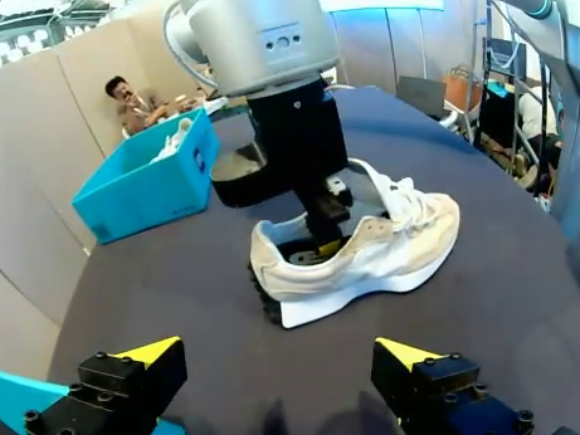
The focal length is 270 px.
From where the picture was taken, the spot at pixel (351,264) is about 25 centimetres away.
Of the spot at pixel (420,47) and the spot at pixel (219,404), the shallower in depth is the spot at pixel (219,404).
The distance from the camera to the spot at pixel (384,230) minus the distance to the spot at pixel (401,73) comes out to -169 centimetres.
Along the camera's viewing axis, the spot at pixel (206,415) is 22 centimetres out.
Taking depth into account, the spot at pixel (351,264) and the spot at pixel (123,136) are 273 centimetres apart.
